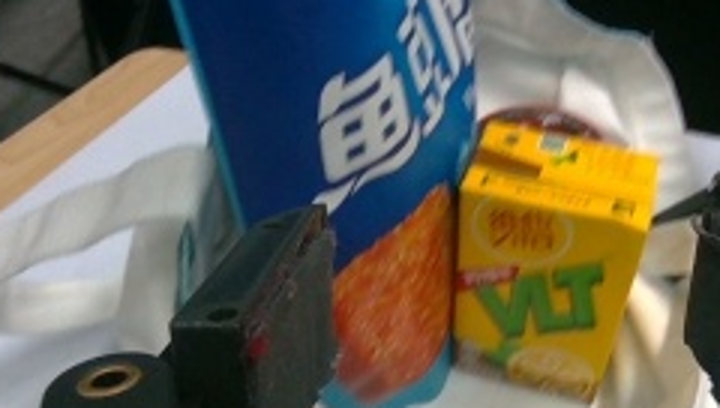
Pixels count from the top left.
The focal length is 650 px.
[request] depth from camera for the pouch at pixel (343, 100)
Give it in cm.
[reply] 16.7
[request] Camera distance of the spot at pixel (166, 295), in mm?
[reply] 209
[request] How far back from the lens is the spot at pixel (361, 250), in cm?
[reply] 19.7
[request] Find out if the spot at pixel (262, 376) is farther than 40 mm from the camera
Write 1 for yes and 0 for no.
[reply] 1
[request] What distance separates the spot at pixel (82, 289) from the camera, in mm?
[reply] 297
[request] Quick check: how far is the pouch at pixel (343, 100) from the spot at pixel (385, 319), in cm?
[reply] 8.5
